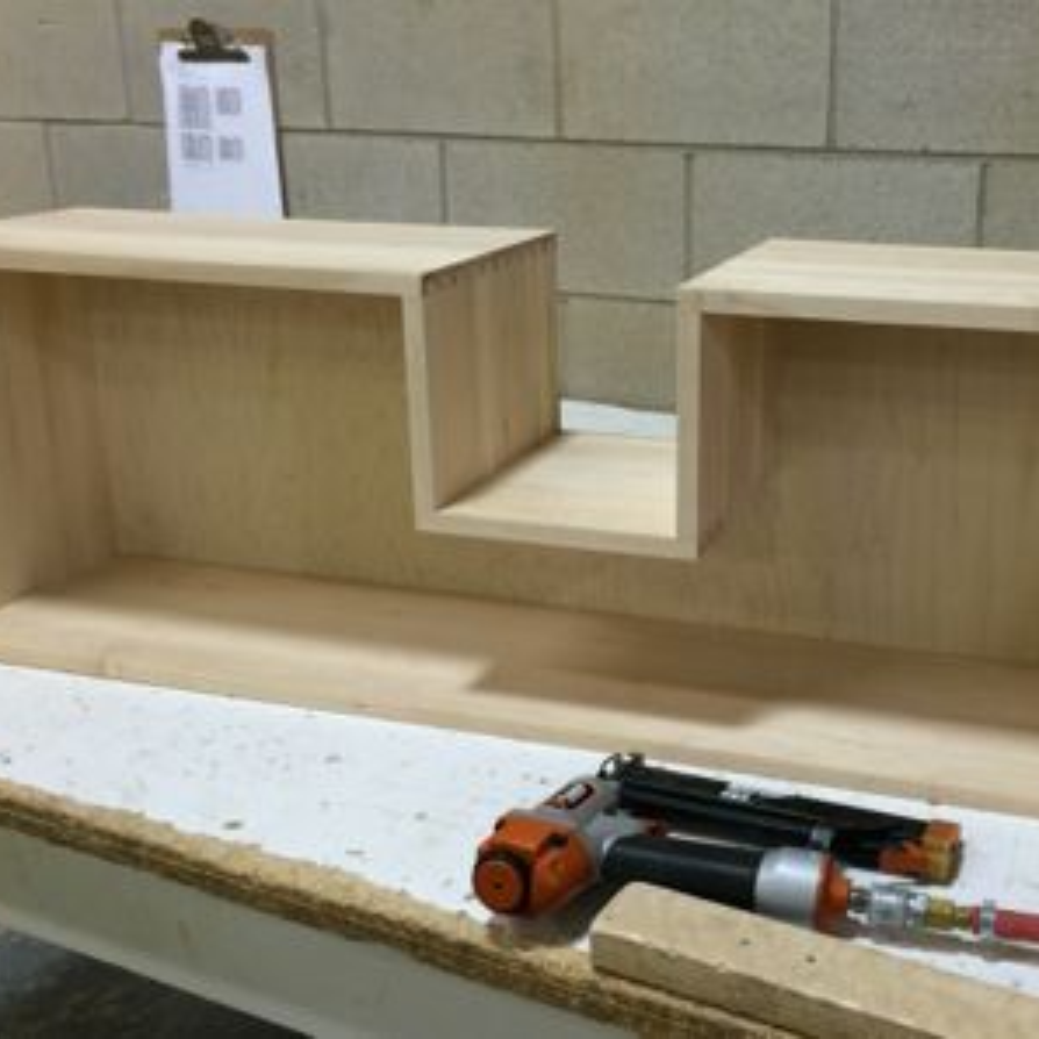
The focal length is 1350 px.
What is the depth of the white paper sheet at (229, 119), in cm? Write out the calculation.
Edge pixels: (243, 44), (256, 216)
Physical span: about 27.1 cm
Span in the image = sqrt((256 - 243)^2 + (216 - 44)^2) = 172 px
Distance = focal length * physical span / span in the image = 1350 * 27.1 / 172 = 212.7 cm
